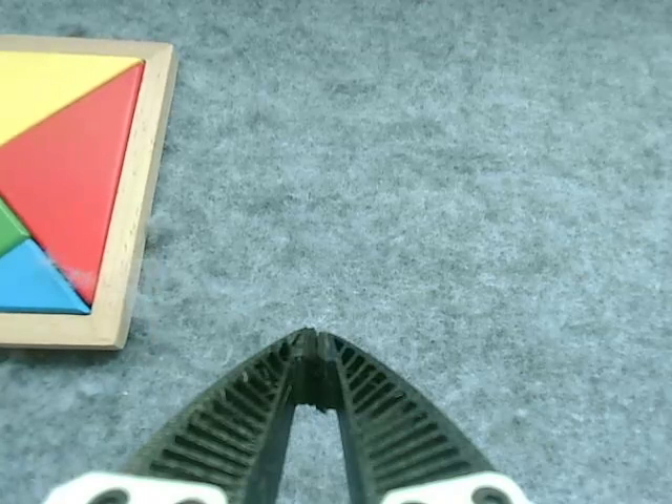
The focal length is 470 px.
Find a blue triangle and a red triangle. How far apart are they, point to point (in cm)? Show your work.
Blue triangle: pixel (34, 288), depth ≈ 14.9 cm
Red triangle: pixel (61, 167), depth ≈ 16.5 cm
Difference in the image plane ≈ 4.1 cm
Depth difference = 16.5 − 14.9 = 1.6 cm
Distance = √(difference in the image plane² + depth difference²) = √(4.1² + 1.6²) = 4.4 cm
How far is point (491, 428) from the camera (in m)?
0.151
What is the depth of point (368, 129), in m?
0.190
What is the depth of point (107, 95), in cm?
17.7
